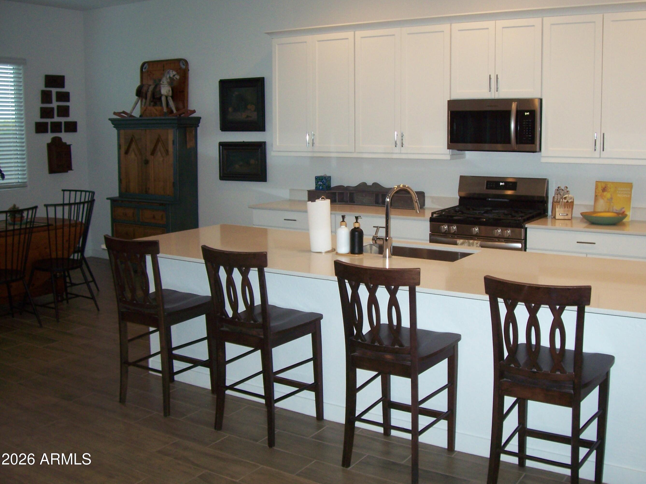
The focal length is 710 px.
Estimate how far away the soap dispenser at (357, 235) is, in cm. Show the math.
Edge pixels: (356, 216), (356, 254)
Actual span ≈ 21.3 cm
Apparent span = 254 - 216 = 38 px
Depth = focal length × actual span / apparent span = 710 × 21.3 / 38 = 398.0 cm
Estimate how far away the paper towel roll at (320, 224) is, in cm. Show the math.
Edge pixels: (321, 197), (323, 252)
Actual span ≈ 32.1 cm
Apparent span = √((323 - 321)² + (252 - 197)²) = 55 px
Depth = focal length × actual span / apparent span = 710 × 32.1 / 55 = 414.4 cm
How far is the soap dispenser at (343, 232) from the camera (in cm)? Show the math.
Edge pixels: (343, 214), (343, 254)
Actual span ≈ 21.4 cm
Apparent span = 254 - 214 = 40 px
Depth = focal length × actual span / apparent span = 710 × 21.4 / 40 = 379.8 cm
